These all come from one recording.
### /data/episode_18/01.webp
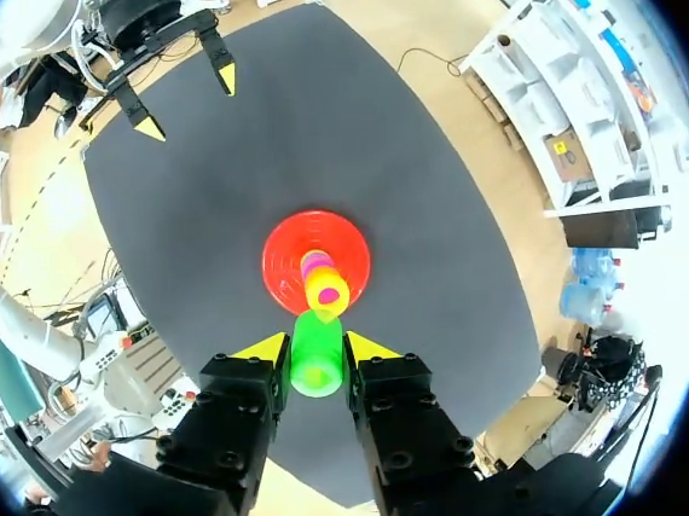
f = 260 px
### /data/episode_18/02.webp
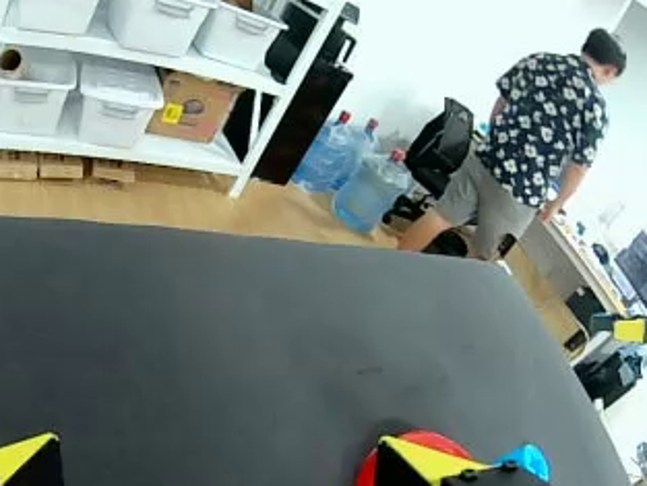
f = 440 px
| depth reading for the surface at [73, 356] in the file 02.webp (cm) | 26 |
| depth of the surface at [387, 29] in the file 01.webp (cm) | 107 |
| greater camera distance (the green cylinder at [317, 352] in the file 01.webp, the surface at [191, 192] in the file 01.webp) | surface at [191, 192] in the file 01.webp |
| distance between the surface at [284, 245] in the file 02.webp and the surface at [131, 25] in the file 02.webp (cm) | 103 |
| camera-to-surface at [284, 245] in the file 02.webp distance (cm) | 51 |
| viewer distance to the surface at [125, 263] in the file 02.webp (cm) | 35 |
